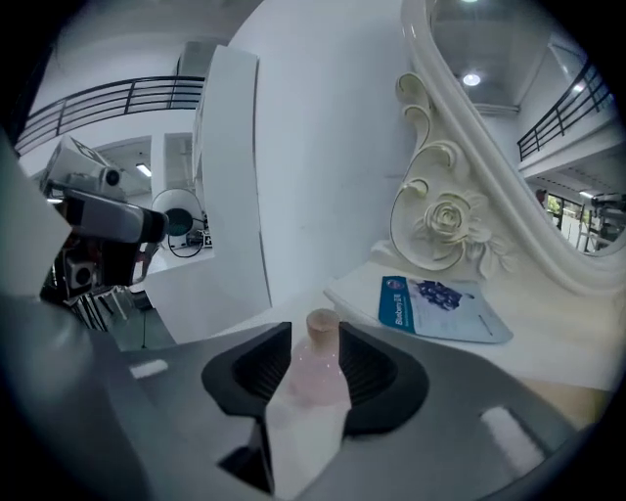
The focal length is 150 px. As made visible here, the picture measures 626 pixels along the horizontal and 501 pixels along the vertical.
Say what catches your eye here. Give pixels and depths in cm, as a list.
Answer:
- small container (318,365): 17.2 cm

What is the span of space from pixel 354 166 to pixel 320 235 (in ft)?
0.672

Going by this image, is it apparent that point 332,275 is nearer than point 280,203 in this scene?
Yes

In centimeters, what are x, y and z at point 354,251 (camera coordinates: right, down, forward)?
(10.0, 0.8, 34.8)

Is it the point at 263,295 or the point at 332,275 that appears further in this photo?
the point at 263,295

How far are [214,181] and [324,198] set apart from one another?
1.628 feet

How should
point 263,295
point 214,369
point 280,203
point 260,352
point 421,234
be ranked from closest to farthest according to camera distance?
1. point 214,369
2. point 260,352
3. point 421,234
4. point 280,203
5. point 263,295

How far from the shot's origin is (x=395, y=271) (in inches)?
8.68

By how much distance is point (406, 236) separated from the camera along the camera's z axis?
0.685 feet

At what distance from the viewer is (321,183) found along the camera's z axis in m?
0.379

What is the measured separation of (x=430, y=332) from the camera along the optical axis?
0.105 metres

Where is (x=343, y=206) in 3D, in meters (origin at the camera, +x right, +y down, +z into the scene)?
(0.074, -0.101, 0.345)

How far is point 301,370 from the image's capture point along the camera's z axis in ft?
0.546

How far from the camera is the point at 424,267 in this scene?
191 mm

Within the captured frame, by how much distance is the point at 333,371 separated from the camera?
0.161 metres

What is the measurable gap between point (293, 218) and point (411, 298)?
0.430 m

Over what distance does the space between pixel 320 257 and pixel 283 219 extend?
22.5 centimetres

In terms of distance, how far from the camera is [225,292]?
669 millimetres
